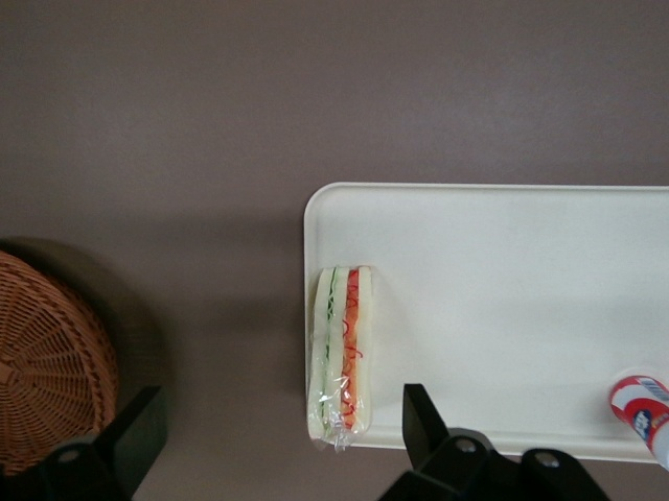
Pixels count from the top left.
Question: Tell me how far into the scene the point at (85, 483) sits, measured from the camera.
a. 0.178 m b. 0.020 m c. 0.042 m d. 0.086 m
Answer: d

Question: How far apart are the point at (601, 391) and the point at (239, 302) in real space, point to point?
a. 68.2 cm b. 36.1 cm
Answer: b

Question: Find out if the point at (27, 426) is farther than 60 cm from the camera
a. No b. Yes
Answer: a

